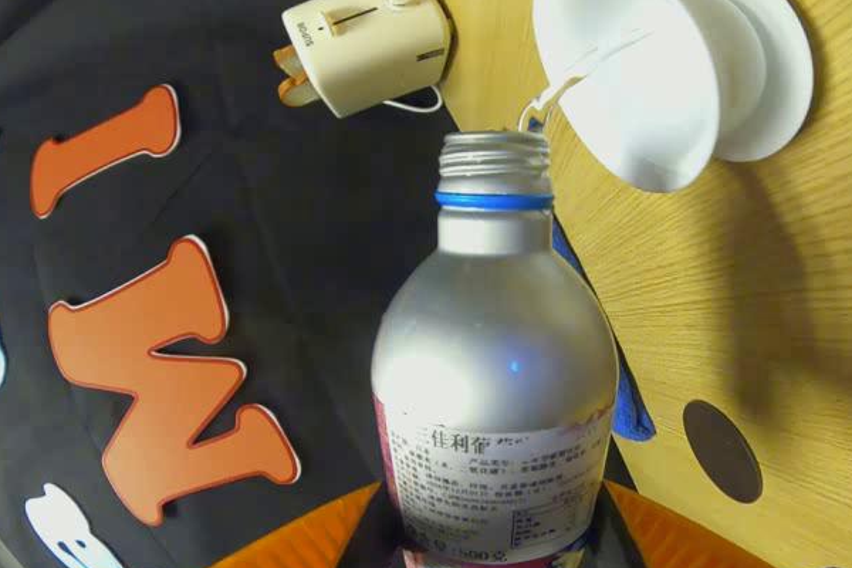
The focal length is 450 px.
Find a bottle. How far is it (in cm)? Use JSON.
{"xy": [493, 359], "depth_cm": 8.9}
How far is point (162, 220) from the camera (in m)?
0.48
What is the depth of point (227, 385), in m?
0.49
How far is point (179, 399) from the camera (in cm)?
48.0
